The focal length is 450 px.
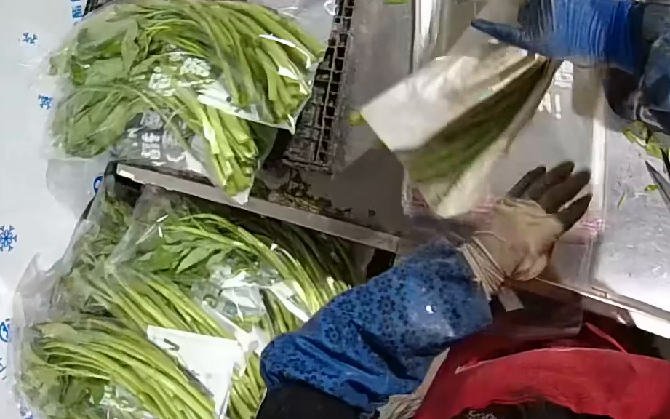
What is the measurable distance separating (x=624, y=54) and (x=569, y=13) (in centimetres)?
5.8

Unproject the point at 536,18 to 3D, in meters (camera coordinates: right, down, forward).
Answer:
(0.184, -0.168, 0.344)

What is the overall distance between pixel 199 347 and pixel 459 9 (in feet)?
2.138

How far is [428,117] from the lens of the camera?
0.444 meters

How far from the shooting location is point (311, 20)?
1.942 feet

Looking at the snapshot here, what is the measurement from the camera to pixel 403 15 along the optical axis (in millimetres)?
612

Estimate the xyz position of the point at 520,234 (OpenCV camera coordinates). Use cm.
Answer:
(16.9, 2.0, 38.0)

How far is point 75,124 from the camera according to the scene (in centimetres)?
66.2

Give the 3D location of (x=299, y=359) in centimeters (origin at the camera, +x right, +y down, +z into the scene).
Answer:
(-3.2, 14.3, 41.3)

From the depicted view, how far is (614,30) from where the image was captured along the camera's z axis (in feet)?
0.958

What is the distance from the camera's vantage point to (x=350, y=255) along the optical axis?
2.400ft

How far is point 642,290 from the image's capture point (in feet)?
1.609

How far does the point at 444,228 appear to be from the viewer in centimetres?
59.6

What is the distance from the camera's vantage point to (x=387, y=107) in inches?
18.83

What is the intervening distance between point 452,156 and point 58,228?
0.788m
